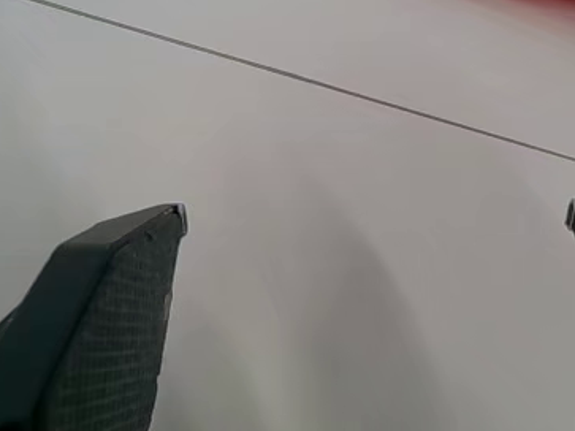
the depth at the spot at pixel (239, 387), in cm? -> 14 cm.
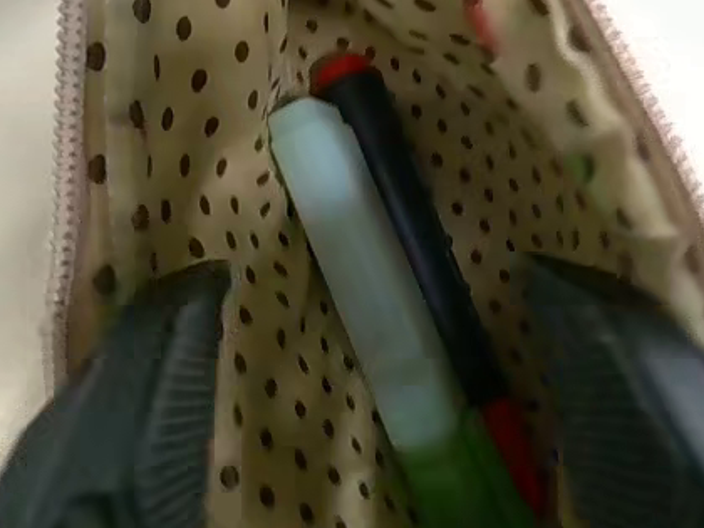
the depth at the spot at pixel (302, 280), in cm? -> 14 cm.
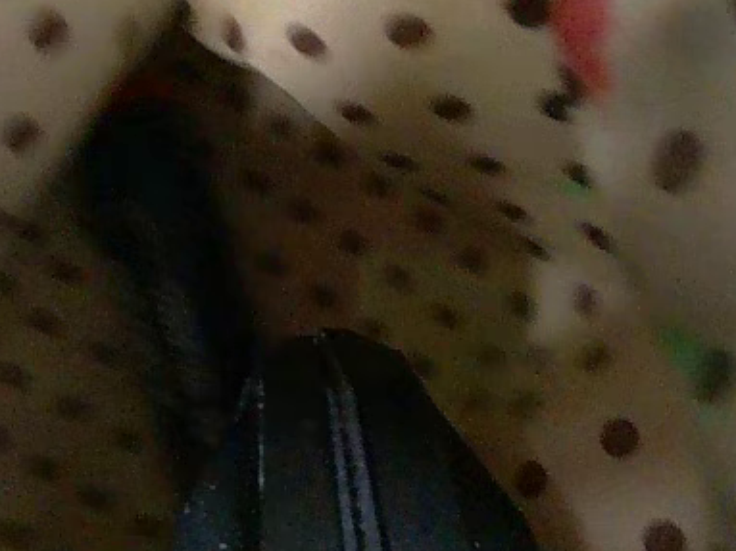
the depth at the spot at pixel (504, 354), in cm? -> 11 cm.
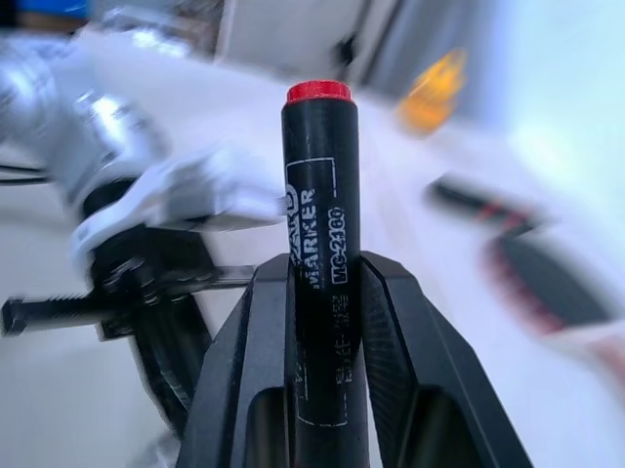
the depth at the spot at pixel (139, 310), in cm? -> 17 cm.
